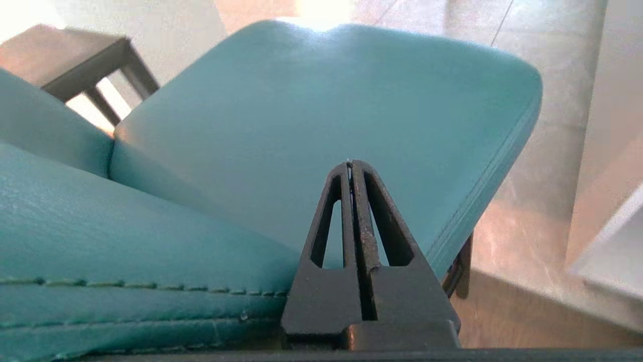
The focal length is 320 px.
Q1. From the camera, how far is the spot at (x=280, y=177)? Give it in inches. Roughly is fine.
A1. Approx. 10 inches

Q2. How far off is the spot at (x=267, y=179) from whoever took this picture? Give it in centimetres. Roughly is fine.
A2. Approx. 26 centimetres

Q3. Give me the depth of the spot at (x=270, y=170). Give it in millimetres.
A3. Approx. 260 millimetres

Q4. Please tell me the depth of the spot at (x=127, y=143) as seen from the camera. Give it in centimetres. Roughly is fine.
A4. Approx. 32 centimetres

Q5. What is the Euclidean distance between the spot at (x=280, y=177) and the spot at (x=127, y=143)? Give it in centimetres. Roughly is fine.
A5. Approx. 18 centimetres

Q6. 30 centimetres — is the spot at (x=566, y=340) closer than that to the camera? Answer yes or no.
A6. No

